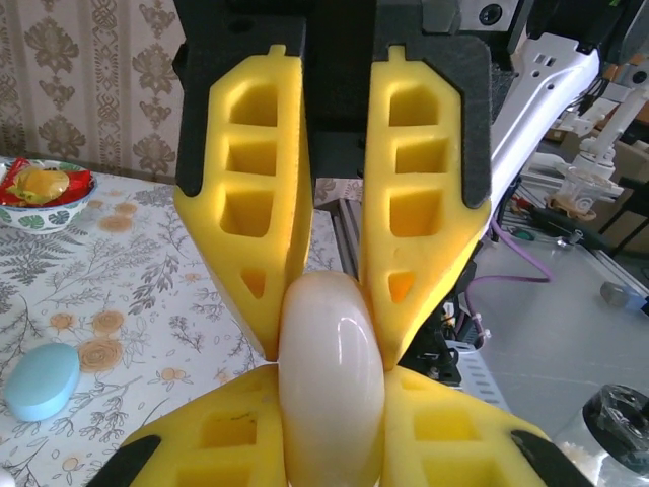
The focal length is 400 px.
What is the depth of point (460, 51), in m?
0.088
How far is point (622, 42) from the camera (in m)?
0.334
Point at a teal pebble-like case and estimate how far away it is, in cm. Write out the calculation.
Pixel: (41, 380)
Opposite edges: (16, 365), (69, 397)
Size in the image = √((69 − 16)² + (397 − 365)²) = 62 px
Physical size ≈ 4.6 cm
Depth = focal length × physical size ÷ size in the image = 400 × 4.6 ÷ 62 = 29.7 cm
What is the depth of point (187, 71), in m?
0.091
